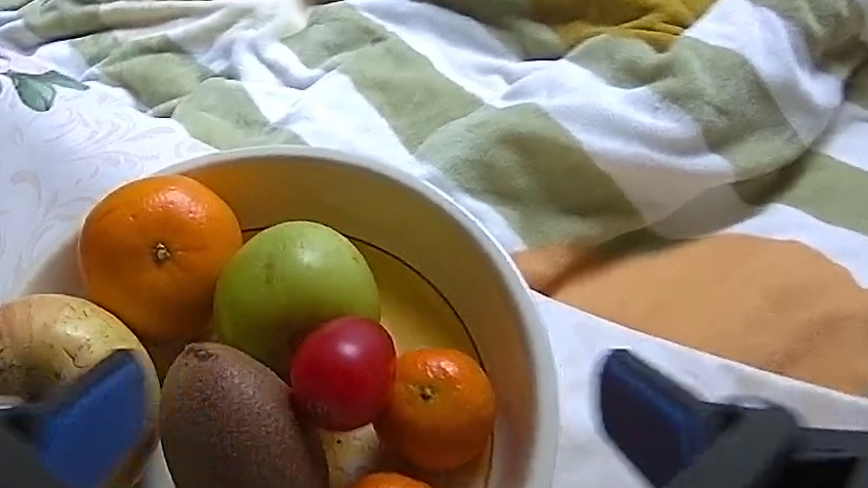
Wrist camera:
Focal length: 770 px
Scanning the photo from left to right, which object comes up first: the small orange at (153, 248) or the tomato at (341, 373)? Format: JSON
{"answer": "the small orange"}

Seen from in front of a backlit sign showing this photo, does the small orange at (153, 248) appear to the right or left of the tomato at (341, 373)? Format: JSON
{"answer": "left"}

